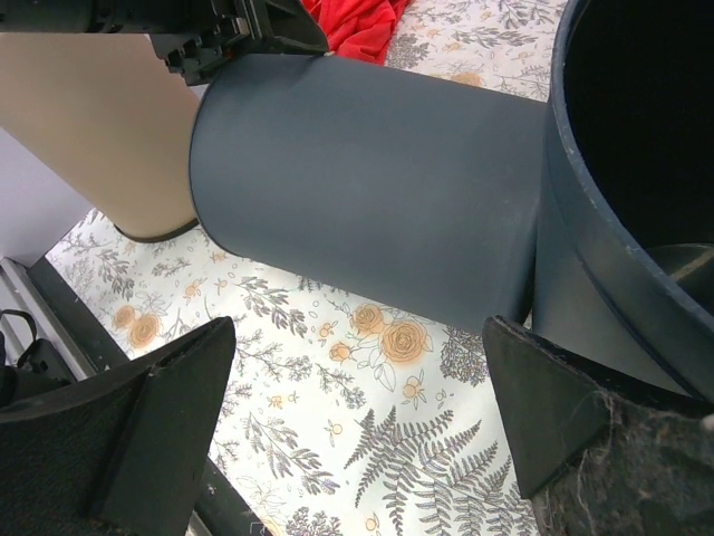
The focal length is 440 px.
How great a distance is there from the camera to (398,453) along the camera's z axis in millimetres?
330

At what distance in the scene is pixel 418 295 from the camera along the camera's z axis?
276 mm

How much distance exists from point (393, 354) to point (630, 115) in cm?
24.2

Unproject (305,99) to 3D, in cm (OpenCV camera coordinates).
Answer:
(-3.5, -10.9, 27.4)

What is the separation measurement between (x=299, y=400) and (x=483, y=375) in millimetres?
156

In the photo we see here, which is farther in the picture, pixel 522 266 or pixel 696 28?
pixel 522 266

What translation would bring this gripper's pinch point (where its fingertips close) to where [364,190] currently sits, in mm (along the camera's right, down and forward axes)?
(3, -68, 110)

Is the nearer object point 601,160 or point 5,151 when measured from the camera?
point 601,160

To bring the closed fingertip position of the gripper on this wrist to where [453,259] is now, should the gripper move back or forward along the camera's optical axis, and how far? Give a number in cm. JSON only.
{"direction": "forward", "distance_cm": 10.1}

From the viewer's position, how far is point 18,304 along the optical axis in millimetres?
564

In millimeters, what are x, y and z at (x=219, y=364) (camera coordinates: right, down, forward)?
(-43, 28, 133)

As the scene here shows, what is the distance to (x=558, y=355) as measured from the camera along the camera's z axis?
0.343 feet

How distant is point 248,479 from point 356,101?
0.994 ft

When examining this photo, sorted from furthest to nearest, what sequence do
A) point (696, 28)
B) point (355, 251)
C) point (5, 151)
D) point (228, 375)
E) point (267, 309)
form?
point (5, 151) > point (267, 309) > point (355, 251) > point (696, 28) > point (228, 375)

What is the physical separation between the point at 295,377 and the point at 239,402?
57 mm

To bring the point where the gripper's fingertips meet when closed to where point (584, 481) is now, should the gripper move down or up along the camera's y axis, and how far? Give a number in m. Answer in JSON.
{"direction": "down", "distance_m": 0.022}

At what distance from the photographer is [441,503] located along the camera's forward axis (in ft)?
1.000

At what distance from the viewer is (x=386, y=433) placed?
1.115 ft

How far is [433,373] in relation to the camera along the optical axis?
35.2 cm

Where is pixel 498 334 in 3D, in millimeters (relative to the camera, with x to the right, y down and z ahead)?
(43, 19, 136)

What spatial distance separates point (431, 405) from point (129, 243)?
43.2 cm

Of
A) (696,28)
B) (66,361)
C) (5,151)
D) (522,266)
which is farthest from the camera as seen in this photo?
(5,151)

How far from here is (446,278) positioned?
258 millimetres

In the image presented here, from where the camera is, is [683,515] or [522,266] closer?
[683,515]

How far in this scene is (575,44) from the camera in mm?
130

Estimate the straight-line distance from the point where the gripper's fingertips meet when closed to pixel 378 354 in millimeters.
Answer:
231

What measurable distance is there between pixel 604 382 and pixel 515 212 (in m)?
0.160
